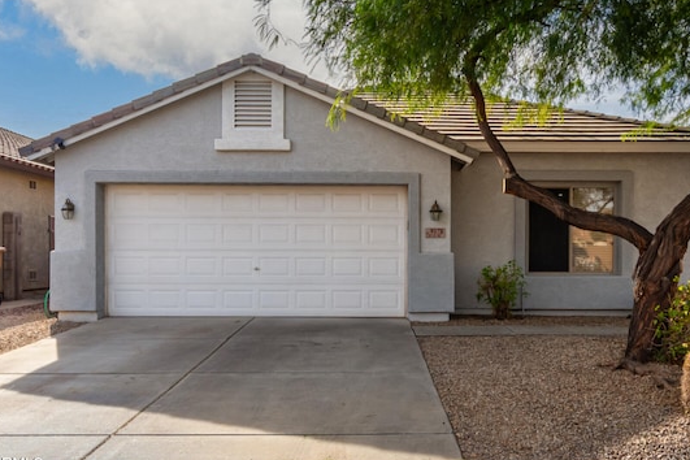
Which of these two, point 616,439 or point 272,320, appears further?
point 272,320

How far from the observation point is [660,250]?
17.7 ft

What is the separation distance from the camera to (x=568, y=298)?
9.26 meters

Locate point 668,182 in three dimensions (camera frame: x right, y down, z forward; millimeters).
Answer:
(6370, -932, 9191)

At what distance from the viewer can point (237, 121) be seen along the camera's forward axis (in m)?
8.73

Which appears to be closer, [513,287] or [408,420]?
[408,420]

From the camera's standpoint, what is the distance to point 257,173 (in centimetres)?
881

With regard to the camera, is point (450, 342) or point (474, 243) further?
point (474, 243)

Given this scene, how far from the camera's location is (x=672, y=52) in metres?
6.34

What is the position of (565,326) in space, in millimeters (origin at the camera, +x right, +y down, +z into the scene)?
(3856, 1685, 8321)

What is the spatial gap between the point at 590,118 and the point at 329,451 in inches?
364

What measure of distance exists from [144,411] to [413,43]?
4830mm

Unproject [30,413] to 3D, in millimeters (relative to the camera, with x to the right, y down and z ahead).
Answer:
(-2951, 1724, 4753)

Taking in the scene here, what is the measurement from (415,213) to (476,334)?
2321 millimetres

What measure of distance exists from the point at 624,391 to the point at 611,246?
5274mm

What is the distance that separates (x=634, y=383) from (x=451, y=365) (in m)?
2.01

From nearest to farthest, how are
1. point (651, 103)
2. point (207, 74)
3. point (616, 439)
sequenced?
point (616, 439) < point (651, 103) < point (207, 74)

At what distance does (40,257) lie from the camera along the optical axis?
13.3m

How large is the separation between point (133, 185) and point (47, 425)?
5.47 metres

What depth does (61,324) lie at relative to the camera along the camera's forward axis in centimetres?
880

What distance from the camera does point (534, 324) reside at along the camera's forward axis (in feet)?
28.0

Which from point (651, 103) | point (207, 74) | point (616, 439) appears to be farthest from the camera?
point (207, 74)

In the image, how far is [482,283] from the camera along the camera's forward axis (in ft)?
30.1
